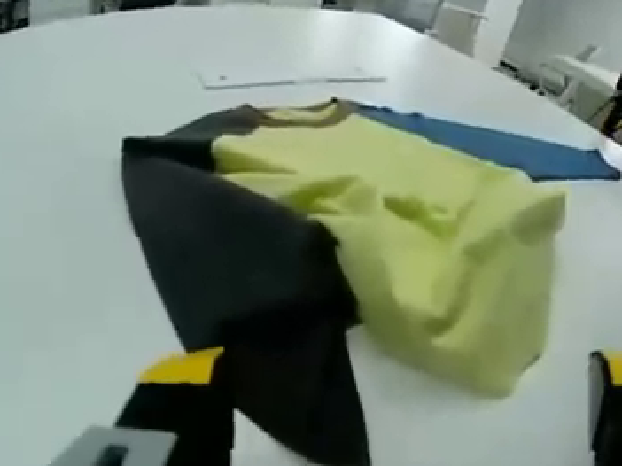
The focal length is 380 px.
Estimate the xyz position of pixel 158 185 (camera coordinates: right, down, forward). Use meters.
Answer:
(-0.126, -0.035, 0.285)

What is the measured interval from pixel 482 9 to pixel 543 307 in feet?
14.413

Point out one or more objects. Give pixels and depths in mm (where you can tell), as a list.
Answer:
- crumpled yellow garment [419, 236]
- dark sleeve [250, 263]: 223 mm

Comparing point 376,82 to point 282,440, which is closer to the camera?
point 282,440

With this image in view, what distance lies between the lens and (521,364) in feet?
0.645

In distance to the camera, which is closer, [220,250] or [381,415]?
[381,415]

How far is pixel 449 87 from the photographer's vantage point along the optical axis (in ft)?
2.000

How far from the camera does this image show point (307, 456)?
159 mm

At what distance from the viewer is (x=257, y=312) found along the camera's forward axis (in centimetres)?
20.6

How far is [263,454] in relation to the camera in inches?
6.24

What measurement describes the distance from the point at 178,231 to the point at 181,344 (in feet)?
0.273

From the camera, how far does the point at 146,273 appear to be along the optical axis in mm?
231

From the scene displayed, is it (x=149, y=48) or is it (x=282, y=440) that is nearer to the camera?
(x=282, y=440)

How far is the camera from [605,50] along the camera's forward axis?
3.139 m

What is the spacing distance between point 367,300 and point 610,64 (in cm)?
509.3

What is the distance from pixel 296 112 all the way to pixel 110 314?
30.0 centimetres

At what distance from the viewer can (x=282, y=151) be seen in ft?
1.122

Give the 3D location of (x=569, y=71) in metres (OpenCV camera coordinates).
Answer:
(1.567, -1.010, 1.749)
